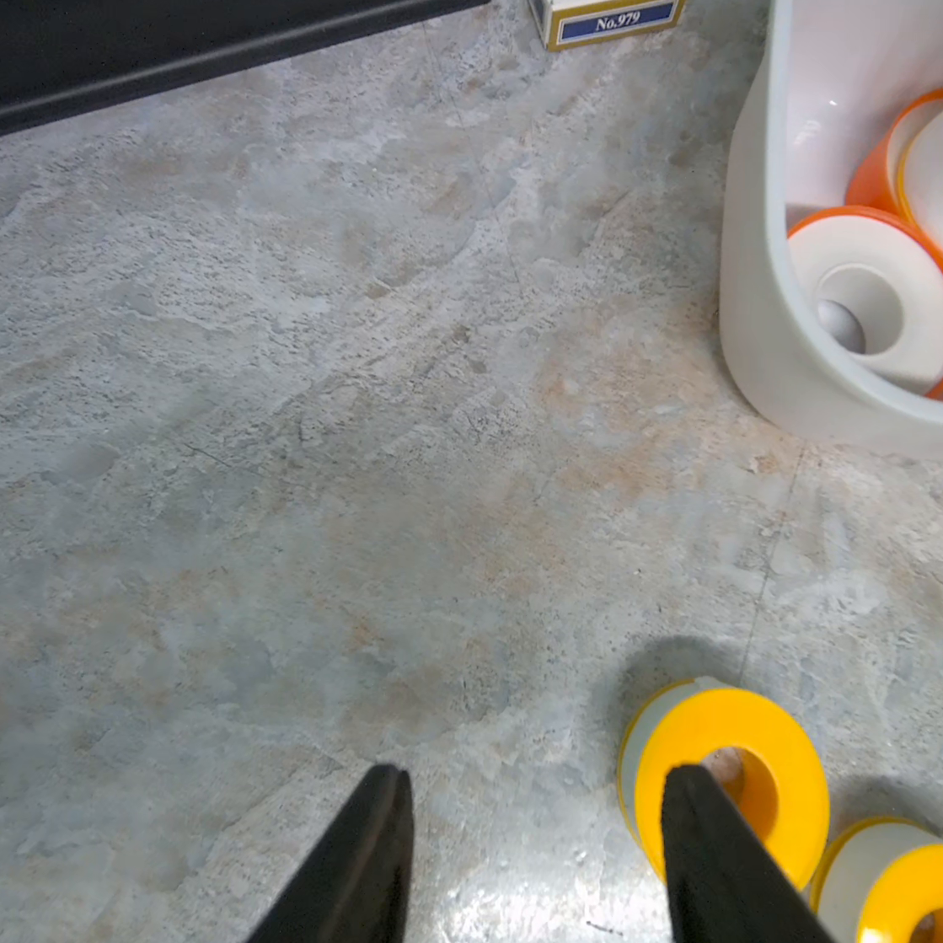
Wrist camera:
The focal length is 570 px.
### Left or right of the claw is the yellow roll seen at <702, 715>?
right

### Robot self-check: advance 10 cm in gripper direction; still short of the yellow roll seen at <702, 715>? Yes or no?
No.

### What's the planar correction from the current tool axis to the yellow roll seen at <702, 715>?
Right: 5.1 cm, then down: 5.5 cm.

